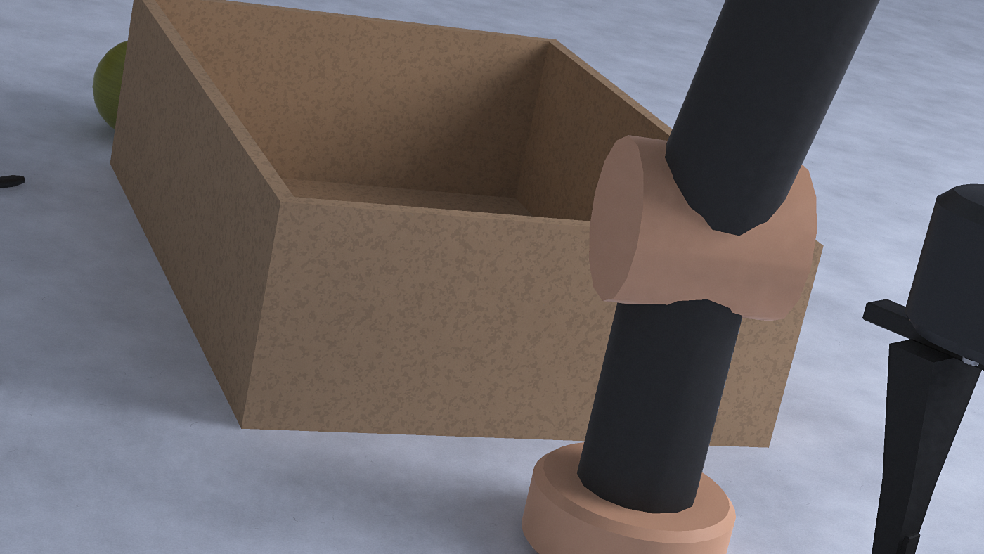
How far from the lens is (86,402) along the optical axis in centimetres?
98.1

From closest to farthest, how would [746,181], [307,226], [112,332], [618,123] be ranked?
[746,181]
[307,226]
[112,332]
[618,123]

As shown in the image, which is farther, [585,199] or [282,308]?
[585,199]

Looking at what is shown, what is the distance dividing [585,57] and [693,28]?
278 mm

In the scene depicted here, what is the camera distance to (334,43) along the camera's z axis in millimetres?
1346

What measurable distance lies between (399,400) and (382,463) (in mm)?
42

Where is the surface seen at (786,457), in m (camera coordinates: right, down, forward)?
(0.162, 0.099, 1.094)

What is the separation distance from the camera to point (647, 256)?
0.85m

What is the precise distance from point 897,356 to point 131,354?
0.54 metres

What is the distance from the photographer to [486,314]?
1010mm

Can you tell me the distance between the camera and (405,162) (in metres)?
1.40

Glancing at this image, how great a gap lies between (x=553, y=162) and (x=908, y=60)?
981 millimetres

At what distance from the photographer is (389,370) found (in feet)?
3.29

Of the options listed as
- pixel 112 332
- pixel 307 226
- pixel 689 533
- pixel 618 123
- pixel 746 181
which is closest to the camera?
pixel 746 181

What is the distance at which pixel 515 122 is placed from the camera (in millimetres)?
1413

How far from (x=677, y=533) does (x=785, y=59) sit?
0.749ft

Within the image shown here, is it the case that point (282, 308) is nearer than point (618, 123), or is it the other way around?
point (282, 308)

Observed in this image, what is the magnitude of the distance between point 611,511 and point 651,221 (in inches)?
5.54

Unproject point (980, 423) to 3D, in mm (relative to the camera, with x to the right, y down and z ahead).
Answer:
(295, 88, 1204)

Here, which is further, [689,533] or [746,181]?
[689,533]

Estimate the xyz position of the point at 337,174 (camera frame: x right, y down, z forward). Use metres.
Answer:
(-0.107, -0.071, 1.383)

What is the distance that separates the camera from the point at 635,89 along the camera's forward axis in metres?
1.84

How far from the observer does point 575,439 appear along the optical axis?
1.06 metres
